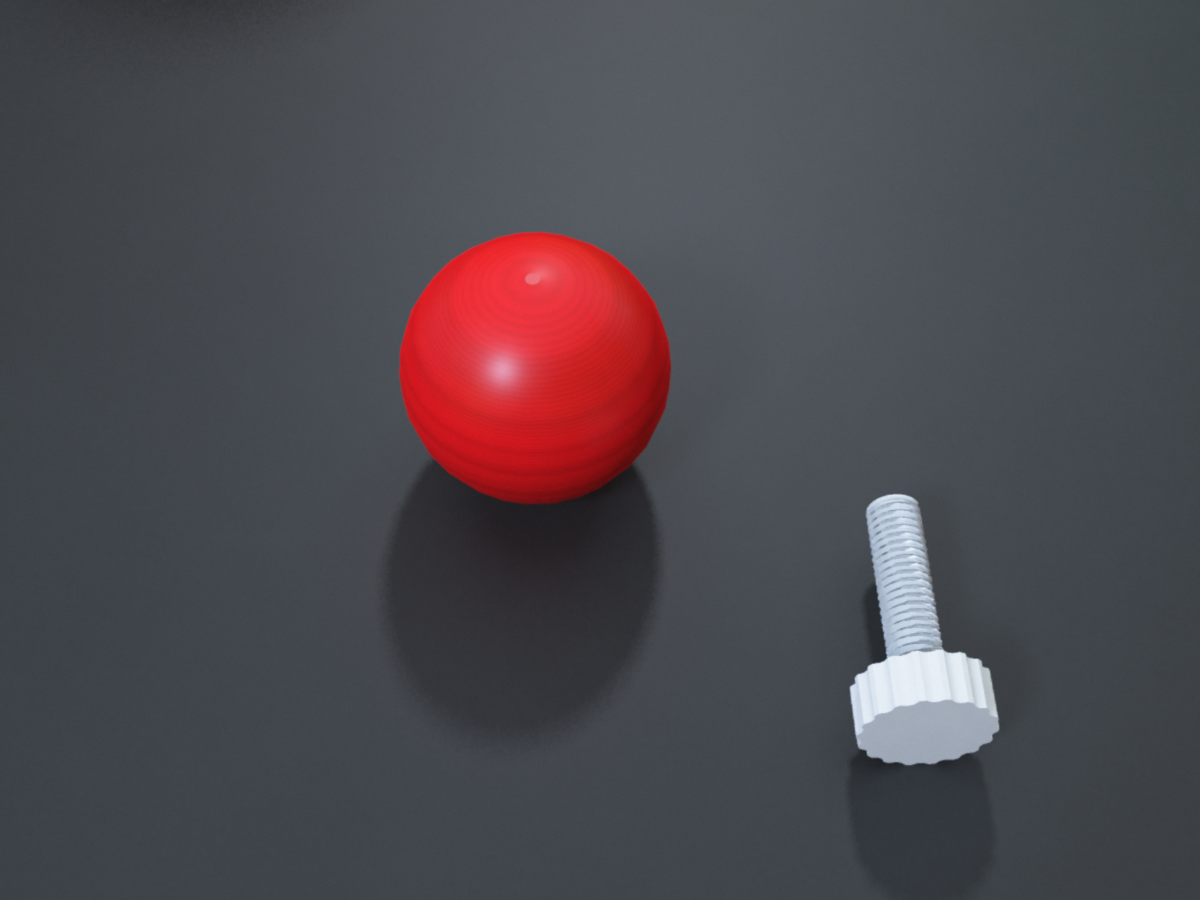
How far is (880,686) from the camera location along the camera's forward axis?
24.3cm

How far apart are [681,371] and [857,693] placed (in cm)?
6.9

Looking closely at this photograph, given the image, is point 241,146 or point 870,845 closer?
point 870,845

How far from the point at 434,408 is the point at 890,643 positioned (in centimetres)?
7.1

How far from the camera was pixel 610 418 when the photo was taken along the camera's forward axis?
0.254m

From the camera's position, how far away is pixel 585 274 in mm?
255

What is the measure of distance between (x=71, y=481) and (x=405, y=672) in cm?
6.3

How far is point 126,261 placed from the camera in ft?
1.007

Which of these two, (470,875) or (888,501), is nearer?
(470,875)

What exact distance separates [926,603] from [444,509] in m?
0.074

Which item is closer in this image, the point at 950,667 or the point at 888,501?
the point at 950,667

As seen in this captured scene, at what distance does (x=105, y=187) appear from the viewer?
0.317m

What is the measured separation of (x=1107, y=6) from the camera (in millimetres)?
346

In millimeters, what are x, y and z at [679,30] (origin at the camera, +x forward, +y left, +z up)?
(341, -15, 78)

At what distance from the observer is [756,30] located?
0.341 m

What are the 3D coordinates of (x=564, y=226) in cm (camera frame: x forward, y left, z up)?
(31.2, 0.6, 3.8)

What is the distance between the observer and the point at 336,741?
0.255 metres
